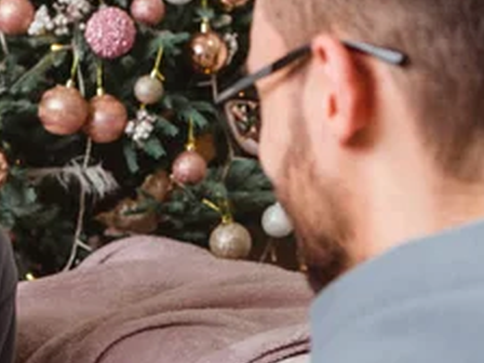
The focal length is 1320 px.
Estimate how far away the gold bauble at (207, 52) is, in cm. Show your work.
Edge pixels: (210, 31), (210, 74)
True size ~ 9.2 cm
Size in pixels = 74 - 31 = 43 px
Distance from the camera = focal length * true size / size in pixels = 1320 * 9.2 / 43 = 282.4 cm
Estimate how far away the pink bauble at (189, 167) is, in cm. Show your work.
Edge pixels: (171, 167), (208, 167)
True size ~ 7.8 cm
Size in pixels = 208 - 171 = 37 px
Distance from the camera = focal length * true size / size in pixels = 1320 * 7.8 / 37 = 278.3 cm
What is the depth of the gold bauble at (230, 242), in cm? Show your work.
Edge pixels: (208, 240), (253, 240)
True size ~ 9.6 cm
Size in pixels = 253 - 208 = 45 px
Distance from the camera = focal length * true size / size in pixels = 1320 * 9.6 / 45 = 281.6 cm
